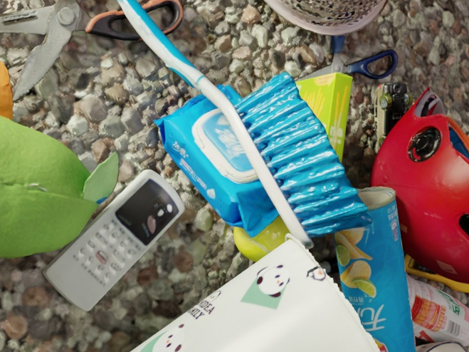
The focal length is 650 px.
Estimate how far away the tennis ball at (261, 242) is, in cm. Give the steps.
Opposite edges: (235, 244), (289, 231)
True size: about 5.9 cm
Apparent size = sqrt((289 - 235)^2 + (244 - 231)^2) = 56 px
Distance from the camera = focal length * true size / apparent size = 650 * 5.9 / 56 = 68.5 cm
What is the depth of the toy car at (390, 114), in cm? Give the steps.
Opposite edges: (377, 86), (379, 149)
True size: about 7.8 cm
Apparent size = sqrt((379 - 377)^2 + (149 - 86)^2) = 63 px
Distance from the camera = focal length * true size / apparent size = 650 * 7.8 / 63 = 80.5 cm
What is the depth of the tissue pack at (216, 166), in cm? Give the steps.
Opposite edges: (180, 107), (257, 236)
True size: about 15.1 cm
Apparent size = sqrt((257 - 180)^2 + (236 - 107)^2) = 150 px
Distance from the camera = focal length * true size / apparent size = 650 * 15.1 / 150 = 65.4 cm
